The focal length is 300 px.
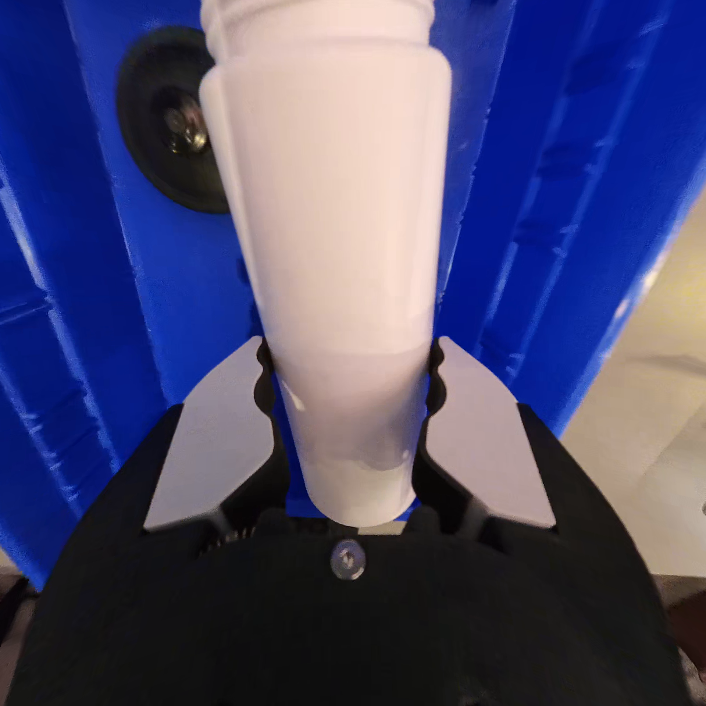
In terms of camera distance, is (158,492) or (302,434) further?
(302,434)

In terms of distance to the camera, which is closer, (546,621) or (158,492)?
(546,621)

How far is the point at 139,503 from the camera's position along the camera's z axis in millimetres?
63

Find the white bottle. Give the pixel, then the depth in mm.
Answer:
(336,229), 77 mm

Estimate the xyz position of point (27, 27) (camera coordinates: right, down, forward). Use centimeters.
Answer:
(-11.8, -11.8, 10.7)

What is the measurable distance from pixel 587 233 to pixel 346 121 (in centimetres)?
7.9

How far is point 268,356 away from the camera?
0.12 metres

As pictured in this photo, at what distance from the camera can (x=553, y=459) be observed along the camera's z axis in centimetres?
7.2

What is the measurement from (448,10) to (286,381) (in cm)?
16.8

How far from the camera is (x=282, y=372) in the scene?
0.11m

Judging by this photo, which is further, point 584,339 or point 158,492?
point 584,339

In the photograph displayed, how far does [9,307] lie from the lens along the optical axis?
0.11 meters

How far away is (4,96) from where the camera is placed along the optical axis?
0.10 m

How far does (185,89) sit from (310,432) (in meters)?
0.14

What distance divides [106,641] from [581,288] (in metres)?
0.13

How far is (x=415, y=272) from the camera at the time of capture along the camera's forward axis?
9.1 cm

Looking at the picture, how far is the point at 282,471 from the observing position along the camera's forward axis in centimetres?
7.7

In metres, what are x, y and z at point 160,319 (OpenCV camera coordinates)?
(-0.119, -0.021, 0.183)
